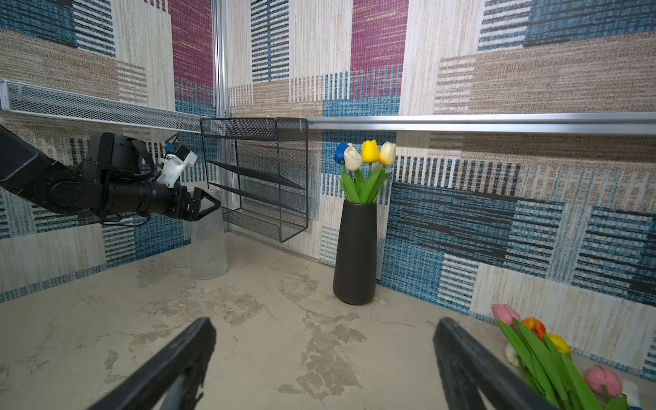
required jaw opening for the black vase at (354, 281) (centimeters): 8.5
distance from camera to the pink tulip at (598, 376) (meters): 0.319
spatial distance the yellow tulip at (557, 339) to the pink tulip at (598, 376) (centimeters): 6.3
